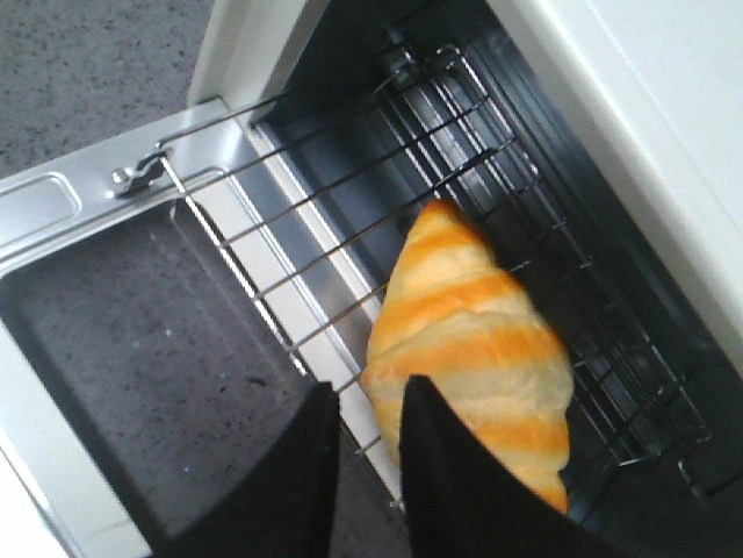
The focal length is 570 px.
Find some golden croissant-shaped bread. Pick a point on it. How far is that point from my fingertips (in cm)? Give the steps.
Where the fingertips would meet: at (379, 421), depth: about 11.7 cm
Golden croissant-shaped bread: at (457, 324), depth: about 19.5 cm
Forward = object depth - fingertip depth = 19.5 - 11.7 = 7.8 cm
Right of the fingertips: about 2.7 cm
Down from the fingertips: about -1.2 cm
Total distance = sqrt(forward^2 + right^2 + down^2) = sqrt(7.8^2 + 2.7^2 + (-1.2)^2) = 8.3 cm
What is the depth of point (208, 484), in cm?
25.4
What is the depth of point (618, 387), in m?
0.31
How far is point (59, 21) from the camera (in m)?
0.29
